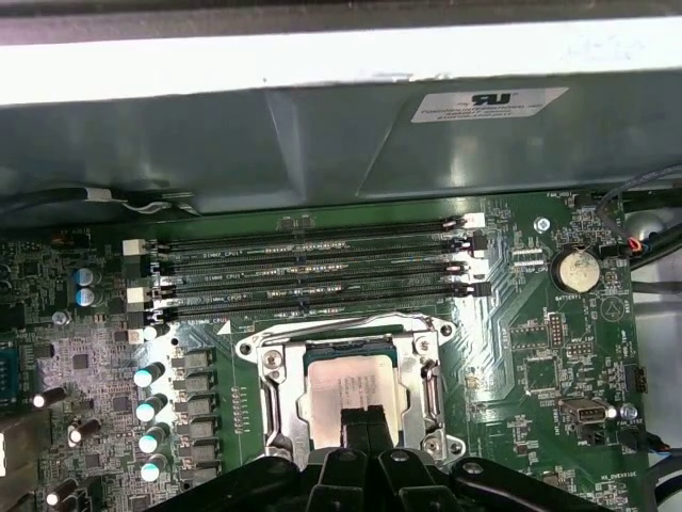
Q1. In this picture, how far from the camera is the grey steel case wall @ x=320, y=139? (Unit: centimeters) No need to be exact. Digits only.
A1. 11

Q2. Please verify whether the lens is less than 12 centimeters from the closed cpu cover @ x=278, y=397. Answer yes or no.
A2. No

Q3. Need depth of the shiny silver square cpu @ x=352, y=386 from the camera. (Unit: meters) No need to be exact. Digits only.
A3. 0.19

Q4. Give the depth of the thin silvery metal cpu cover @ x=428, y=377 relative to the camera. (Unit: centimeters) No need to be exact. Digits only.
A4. 19

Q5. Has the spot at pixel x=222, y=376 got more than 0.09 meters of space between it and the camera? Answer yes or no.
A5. Yes

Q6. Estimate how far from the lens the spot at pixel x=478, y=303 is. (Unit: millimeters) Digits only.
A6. 202

